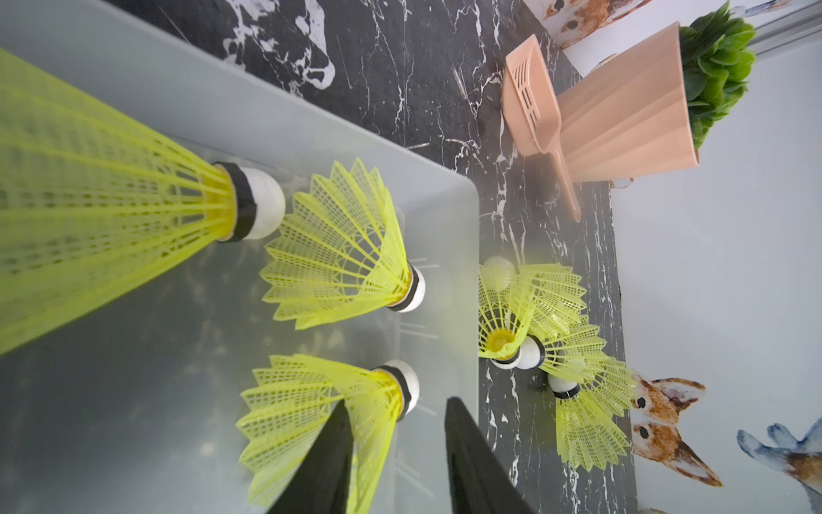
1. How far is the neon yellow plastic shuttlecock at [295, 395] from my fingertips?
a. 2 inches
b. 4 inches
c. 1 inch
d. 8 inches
a. 2 inches
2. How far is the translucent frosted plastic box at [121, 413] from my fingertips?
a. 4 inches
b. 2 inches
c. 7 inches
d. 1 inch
a. 4 inches
